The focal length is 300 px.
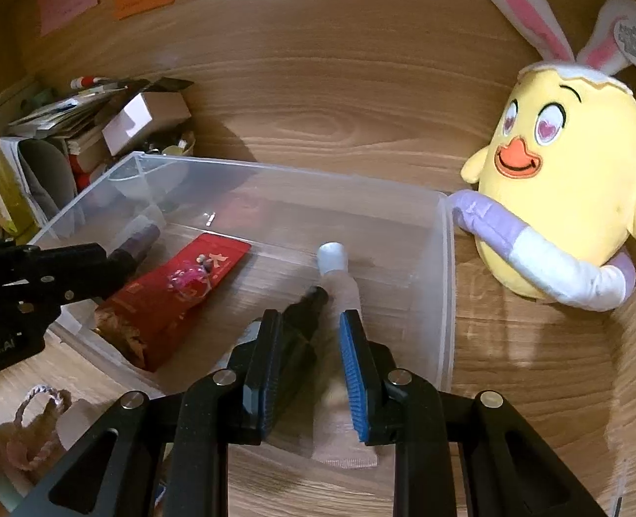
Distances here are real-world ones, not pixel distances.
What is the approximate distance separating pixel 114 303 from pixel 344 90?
26.1 centimetres

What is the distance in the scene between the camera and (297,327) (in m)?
0.160

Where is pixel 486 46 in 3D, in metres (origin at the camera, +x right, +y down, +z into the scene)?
(0.150, -0.183, 0.187)

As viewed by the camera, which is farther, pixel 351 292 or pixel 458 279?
pixel 458 279

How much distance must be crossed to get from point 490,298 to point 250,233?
200 mm

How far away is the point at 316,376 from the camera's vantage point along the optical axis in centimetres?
14.9

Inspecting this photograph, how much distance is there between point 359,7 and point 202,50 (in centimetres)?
16.2

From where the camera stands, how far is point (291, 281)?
8.82 inches

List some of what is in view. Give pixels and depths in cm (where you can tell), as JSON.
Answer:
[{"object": "yellow plush chick", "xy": [569, 194]}, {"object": "green bottle", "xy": [308, 307], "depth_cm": 17.3}]

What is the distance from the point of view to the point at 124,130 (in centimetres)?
23.8

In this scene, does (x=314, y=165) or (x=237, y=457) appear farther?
(x=314, y=165)

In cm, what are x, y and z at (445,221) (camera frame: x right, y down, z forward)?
(7.1, -2.0, 15.7)

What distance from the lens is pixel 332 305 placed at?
0.588 ft

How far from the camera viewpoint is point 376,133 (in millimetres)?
277

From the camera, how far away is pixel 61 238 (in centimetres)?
16.5

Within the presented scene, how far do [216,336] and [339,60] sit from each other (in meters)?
0.250

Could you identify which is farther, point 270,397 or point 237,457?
point 237,457

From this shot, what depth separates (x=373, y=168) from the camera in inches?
11.94
